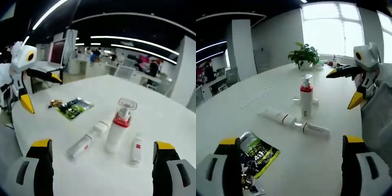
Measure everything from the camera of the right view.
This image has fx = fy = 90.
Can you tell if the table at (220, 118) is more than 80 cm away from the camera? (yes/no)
No
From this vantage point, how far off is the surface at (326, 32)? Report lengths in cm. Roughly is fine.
174 cm
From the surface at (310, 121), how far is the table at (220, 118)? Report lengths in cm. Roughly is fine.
47 cm
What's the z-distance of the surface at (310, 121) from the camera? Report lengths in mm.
313 mm
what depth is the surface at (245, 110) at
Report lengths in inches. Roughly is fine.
16 in
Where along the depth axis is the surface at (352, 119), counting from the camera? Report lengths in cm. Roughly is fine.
29 cm
